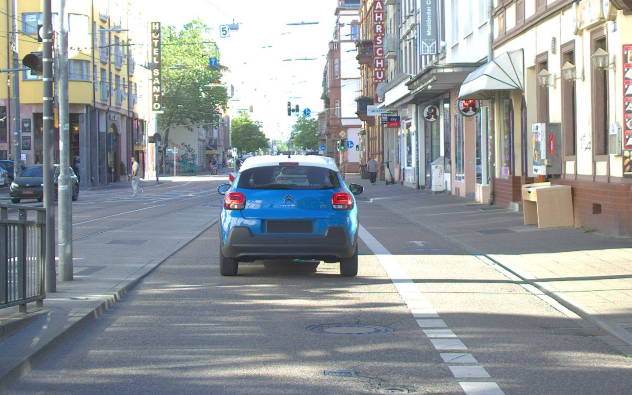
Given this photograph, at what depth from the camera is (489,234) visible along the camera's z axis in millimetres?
25477

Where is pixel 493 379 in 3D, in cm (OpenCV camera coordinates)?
(126, 127, 955)

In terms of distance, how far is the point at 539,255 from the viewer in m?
19.8

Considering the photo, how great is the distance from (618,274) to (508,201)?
18.2 metres

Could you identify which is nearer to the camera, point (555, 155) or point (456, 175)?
point (555, 155)

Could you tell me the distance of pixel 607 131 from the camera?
23.4m

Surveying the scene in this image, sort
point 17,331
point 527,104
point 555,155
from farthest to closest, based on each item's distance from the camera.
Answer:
point 527,104
point 555,155
point 17,331

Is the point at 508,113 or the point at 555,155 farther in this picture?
the point at 508,113

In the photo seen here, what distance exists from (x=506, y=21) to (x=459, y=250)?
14964 millimetres

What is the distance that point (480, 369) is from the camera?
1007 cm

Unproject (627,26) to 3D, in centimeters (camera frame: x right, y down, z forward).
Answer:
(501, -273, 2166)

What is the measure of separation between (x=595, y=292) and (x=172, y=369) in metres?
6.78

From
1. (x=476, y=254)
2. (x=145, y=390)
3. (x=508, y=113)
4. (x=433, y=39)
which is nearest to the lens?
(x=145, y=390)

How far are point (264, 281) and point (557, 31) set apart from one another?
13721 mm

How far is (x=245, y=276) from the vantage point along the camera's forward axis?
1618 cm

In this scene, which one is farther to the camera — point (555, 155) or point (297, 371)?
point (555, 155)

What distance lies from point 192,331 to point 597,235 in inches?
489

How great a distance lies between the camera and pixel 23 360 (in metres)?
9.62

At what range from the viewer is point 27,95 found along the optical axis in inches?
2805

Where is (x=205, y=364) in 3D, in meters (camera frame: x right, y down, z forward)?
(-0.82, 1.24, 10.11)

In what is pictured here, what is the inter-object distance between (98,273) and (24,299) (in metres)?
5.18

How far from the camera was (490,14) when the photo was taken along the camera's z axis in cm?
3830

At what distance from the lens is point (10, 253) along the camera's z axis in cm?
1128
